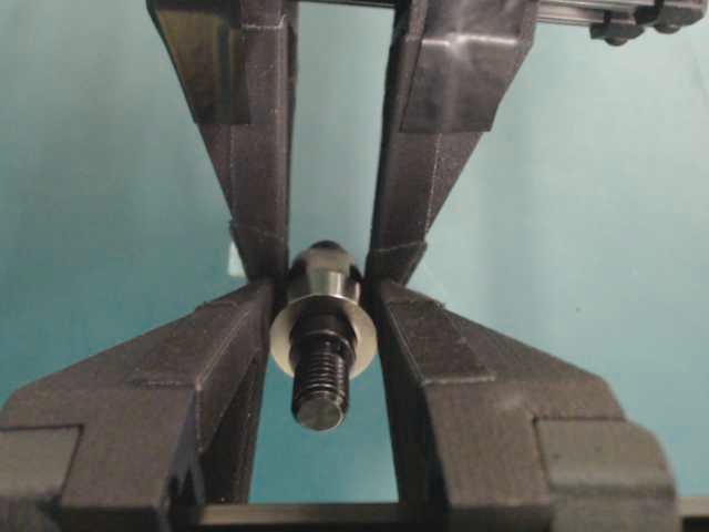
Q1. What's the as-the-crow-flies distance from the washer at 283,345 to the spot at pixel 140,208? (in inches)
A1. about 3.6 inches

Q2. What's the as-the-crow-flies distance from the spot at pixel 317,478 to the spot at pixel 50,277? (in inches)
A2. about 4.0 inches

Q3. What's the as-the-crow-flies distance from the spot at pixel 528,505 to the spot at pixel 202,241? (in inches)
A3. about 6.9 inches

